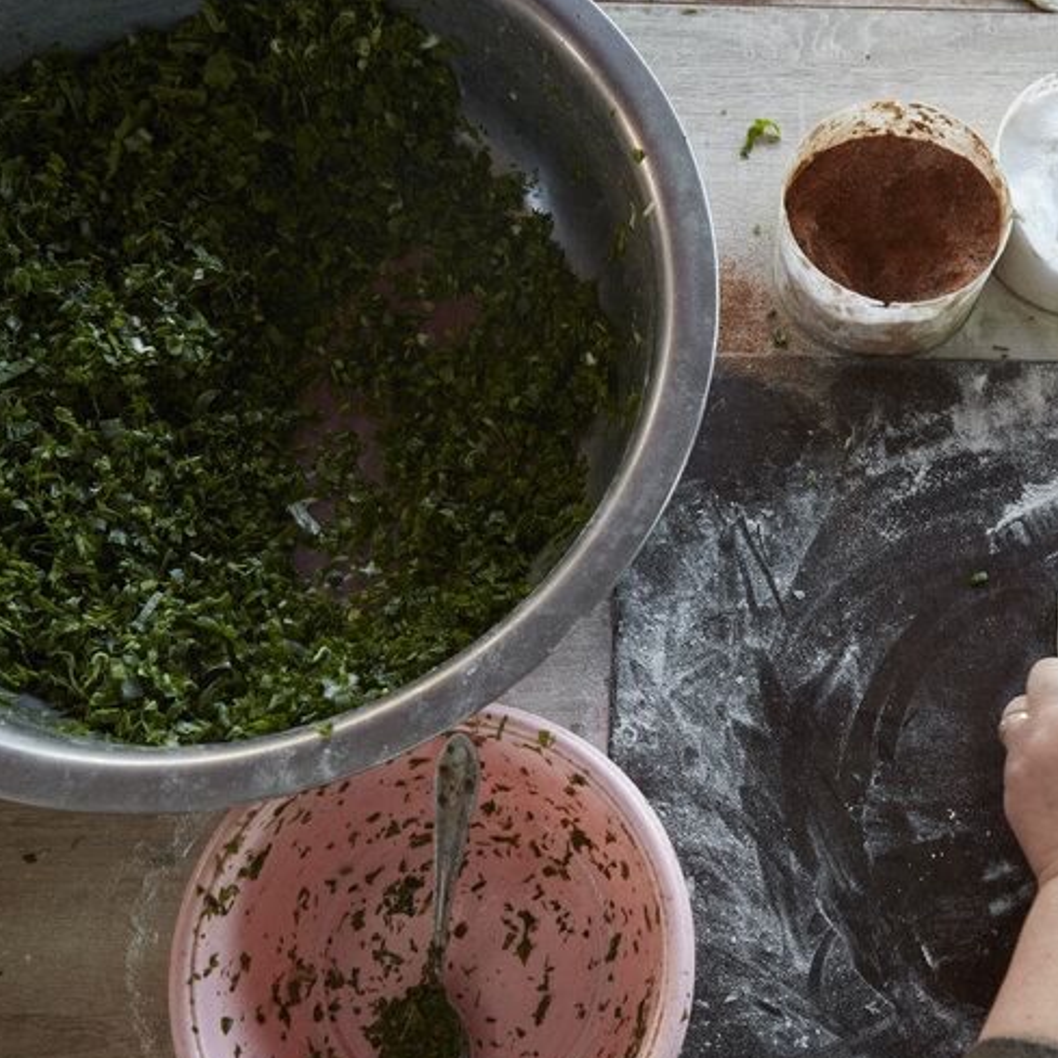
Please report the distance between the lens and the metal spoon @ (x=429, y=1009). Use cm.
72.2 centimeters

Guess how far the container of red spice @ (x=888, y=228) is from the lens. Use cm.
83.5 centimeters

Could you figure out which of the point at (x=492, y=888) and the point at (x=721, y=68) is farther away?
the point at (x=721, y=68)

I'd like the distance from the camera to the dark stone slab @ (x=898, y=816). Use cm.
78.9 centimeters

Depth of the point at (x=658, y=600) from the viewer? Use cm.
81.0 centimeters

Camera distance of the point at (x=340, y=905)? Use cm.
75.0 centimeters

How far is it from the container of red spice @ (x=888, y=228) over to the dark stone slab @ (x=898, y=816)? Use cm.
29.7 centimeters

